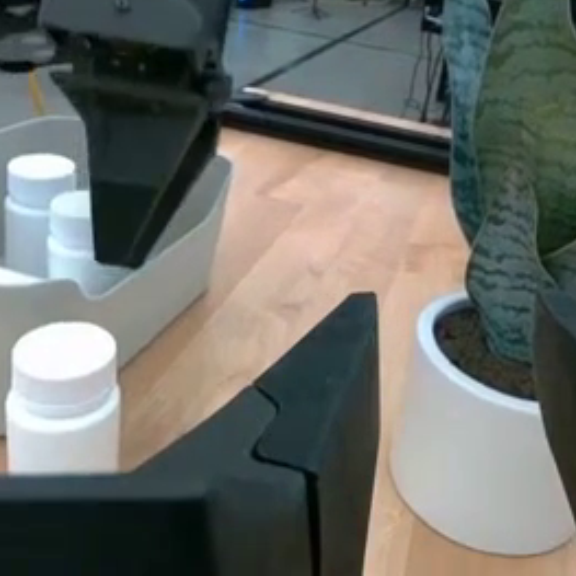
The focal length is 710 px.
> Is the round cap at pixel <64, 353> wider than 7 cm in width? Return a boolean.
false
> From the white cap at pixel <40, 171>, is the round cap at pixel <64, 353> down or up in the frame?
down
> In camera depth, does carrying the white cap at pixel <40, 171> to the round cap at pixel <64, 353> take it farther from the lens or closer to the lens?
closer
